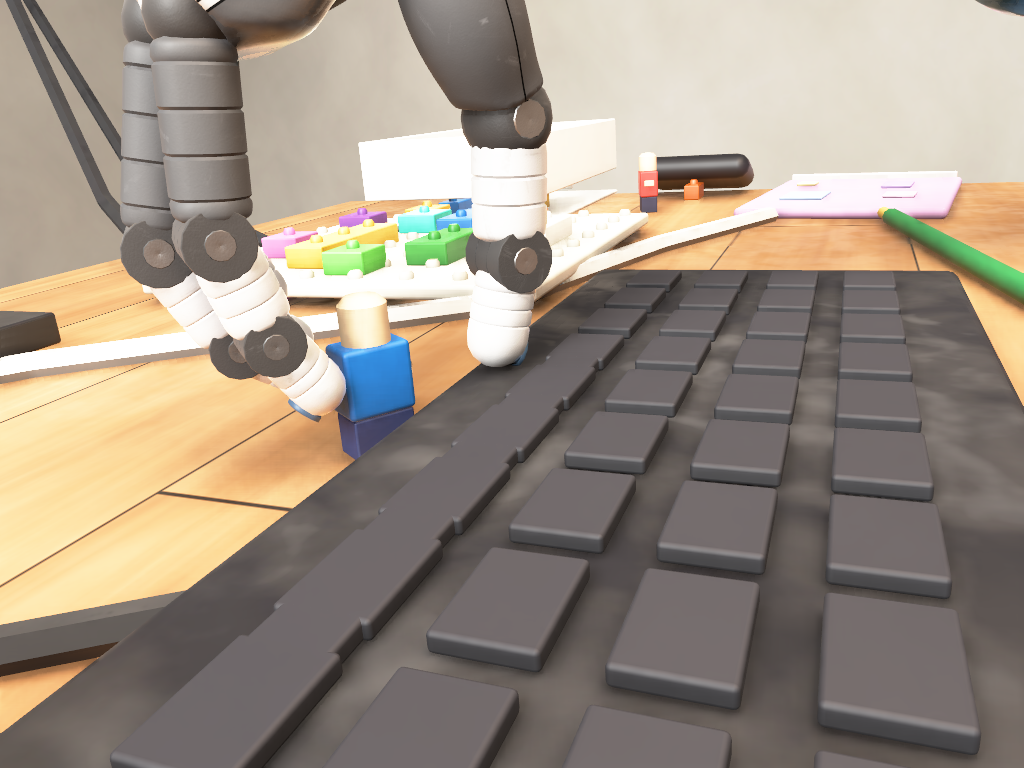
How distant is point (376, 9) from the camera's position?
2.187 m

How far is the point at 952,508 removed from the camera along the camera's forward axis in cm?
19.5

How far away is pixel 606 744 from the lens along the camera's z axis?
12.5 cm

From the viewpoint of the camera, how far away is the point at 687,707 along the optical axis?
0.455 ft

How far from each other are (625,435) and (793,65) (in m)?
1.889

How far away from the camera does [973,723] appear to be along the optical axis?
0.407 ft

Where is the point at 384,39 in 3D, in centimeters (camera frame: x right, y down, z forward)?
(-33.6, -90.8, 220.5)

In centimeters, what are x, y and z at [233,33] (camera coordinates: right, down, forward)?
(-7.8, -9.8, 23.3)

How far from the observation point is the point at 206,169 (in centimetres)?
24.0

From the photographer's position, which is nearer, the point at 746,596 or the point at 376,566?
the point at 746,596

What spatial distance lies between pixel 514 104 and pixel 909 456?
163 mm

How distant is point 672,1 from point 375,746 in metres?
2.060

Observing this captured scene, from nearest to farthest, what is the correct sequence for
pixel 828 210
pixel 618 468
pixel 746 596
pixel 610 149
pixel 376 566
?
pixel 746 596, pixel 376 566, pixel 618 468, pixel 828 210, pixel 610 149

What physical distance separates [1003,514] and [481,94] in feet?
0.628

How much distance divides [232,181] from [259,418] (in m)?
0.136

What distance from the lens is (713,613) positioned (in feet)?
0.507

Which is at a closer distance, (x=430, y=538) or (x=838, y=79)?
(x=430, y=538)

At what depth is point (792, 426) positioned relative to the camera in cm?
24.8

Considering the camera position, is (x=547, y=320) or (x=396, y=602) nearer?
(x=396, y=602)

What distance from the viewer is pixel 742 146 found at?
196.8cm

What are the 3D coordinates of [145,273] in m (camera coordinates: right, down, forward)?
(-0.117, -0.035, 0.268)

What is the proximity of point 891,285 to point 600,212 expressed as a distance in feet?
1.761

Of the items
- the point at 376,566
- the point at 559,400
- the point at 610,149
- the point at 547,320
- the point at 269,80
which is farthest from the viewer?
the point at 269,80
